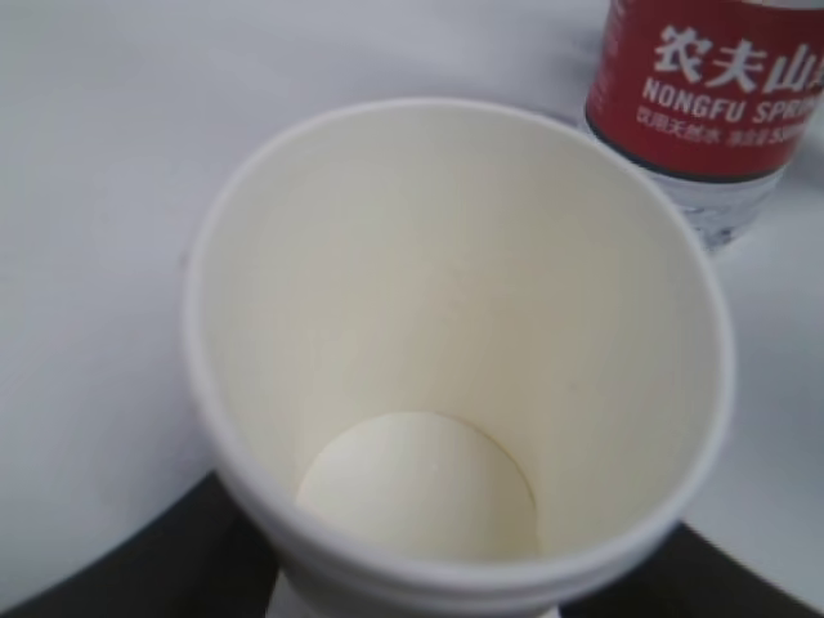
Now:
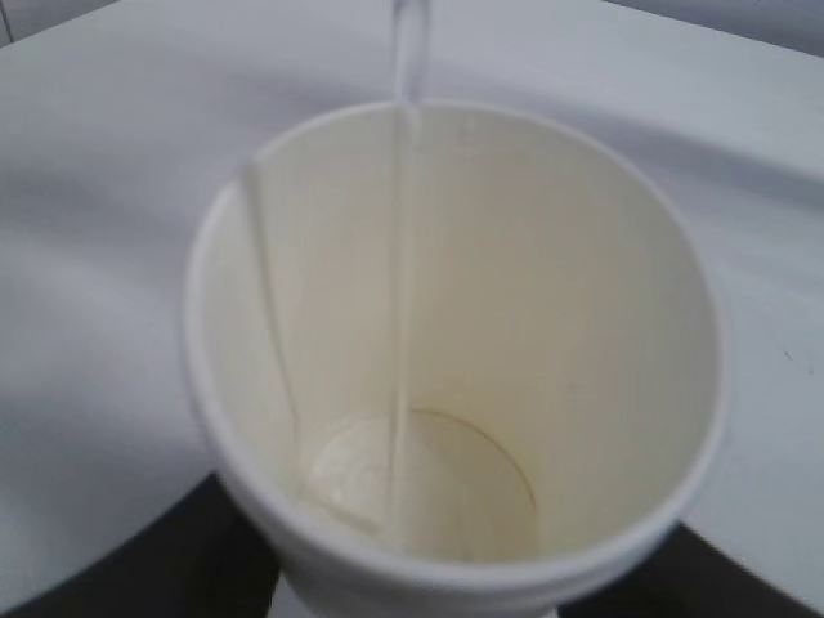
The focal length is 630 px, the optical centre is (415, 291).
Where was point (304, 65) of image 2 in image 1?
out of view
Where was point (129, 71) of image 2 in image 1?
out of view
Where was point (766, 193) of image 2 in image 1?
out of view
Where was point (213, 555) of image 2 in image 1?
on the gripper
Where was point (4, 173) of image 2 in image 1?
out of view
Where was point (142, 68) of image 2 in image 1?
out of view
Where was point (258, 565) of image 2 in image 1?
on the gripper
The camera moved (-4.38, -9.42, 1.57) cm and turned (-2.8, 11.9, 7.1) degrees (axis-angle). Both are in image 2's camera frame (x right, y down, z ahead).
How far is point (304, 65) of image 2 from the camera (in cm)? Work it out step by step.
In image 1: out of view, so can't triangulate
Estimated depth: about 38.4 cm
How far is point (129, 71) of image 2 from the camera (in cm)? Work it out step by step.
In image 1: out of view, so can't triangulate
Estimated depth: about 33.3 cm
